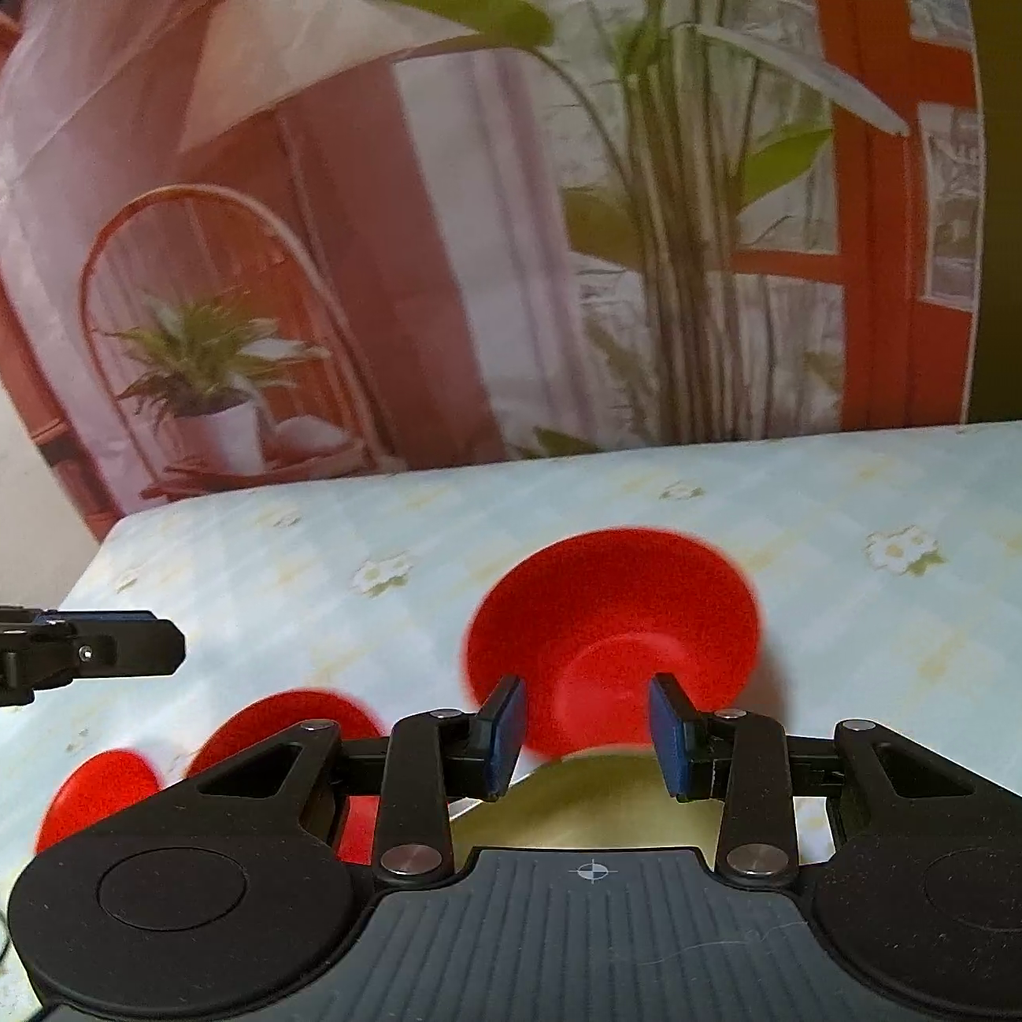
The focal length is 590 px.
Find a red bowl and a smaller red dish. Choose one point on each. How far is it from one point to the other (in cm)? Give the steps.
Red bowl: at (602, 611), depth ≈ 28.0 cm
Smaller red dish: at (116, 778), depth ≈ 21.8 cm
Offset in the image plane ≈ 26.8 cm
Depth offset = 28.0 − 21.8 = 6.2 cm
Straight-line distance = √(offset in the image plane² + depth offset²) = √(26.8² + 6.2²) = 27.5 cm
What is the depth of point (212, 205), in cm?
38.0
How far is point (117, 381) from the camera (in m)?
0.537
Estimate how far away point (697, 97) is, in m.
0.290
